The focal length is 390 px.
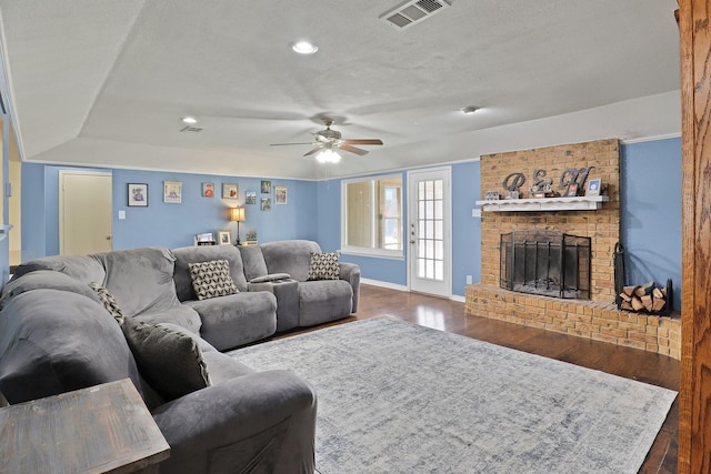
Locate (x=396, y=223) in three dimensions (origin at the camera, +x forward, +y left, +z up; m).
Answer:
(6.91, -0.72, 0.24)

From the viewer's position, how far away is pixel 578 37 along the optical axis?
8.25ft

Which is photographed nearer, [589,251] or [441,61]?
[441,61]

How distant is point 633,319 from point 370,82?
332 cm

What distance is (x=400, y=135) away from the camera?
5.48 meters

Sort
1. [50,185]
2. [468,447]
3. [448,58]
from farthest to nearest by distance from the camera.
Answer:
[50,185] → [448,58] → [468,447]

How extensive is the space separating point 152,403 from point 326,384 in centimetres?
161

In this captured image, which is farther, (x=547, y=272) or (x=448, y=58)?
(x=547, y=272)

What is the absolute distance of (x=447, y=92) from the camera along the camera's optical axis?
3.60m

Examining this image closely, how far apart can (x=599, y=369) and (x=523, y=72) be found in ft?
8.14

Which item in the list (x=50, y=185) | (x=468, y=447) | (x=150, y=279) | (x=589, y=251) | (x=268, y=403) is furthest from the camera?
(x=50, y=185)

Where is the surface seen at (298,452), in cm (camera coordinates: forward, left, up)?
(152, 22, -84)

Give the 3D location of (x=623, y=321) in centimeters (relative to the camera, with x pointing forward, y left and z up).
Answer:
(381, -261, -82)

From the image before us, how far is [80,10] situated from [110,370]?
1.71 metres

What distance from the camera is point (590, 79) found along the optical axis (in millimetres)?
3264

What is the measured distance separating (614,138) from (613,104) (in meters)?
0.36

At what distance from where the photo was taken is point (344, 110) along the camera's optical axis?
4.17 m

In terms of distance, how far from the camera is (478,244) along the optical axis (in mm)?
5594

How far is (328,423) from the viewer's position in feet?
7.70

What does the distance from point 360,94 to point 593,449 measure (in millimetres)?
3167

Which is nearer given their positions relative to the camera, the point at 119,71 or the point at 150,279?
the point at 119,71

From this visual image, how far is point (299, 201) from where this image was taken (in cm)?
818

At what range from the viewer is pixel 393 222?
6.96 m
